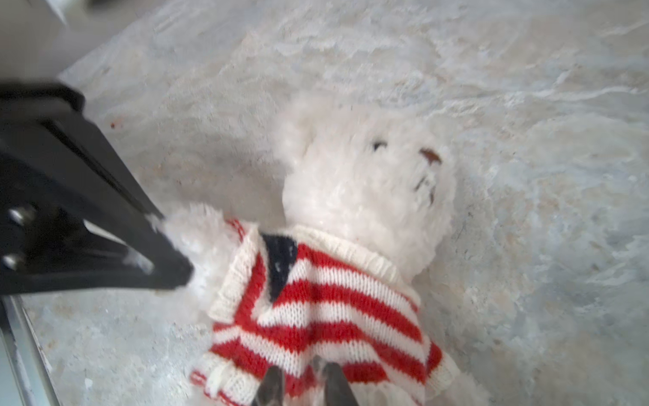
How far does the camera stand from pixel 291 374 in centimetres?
11.2

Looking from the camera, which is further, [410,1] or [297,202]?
[410,1]

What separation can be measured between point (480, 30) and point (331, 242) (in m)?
0.361

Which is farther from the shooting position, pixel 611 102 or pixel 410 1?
pixel 410 1

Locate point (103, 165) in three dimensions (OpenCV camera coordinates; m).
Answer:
(-0.093, -0.015, 0.114)

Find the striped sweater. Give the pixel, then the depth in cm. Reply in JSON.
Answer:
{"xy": [324, 310], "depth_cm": 13.0}

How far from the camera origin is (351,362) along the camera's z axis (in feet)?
0.389

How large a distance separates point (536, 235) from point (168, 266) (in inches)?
10.62

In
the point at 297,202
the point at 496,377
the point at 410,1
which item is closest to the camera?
the point at 297,202

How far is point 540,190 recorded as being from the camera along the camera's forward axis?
268 mm

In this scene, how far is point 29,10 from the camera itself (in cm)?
8.6

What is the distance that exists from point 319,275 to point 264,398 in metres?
0.067

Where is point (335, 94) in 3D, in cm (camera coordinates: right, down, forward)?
(1.0, -11.9, 35.2)

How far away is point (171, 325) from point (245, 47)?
0.360m

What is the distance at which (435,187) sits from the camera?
16.0 cm

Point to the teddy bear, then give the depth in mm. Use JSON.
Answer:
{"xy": [364, 180], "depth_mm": 163}

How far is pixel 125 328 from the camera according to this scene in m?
0.236

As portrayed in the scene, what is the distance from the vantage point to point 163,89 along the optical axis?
393 mm

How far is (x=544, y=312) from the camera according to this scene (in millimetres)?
221
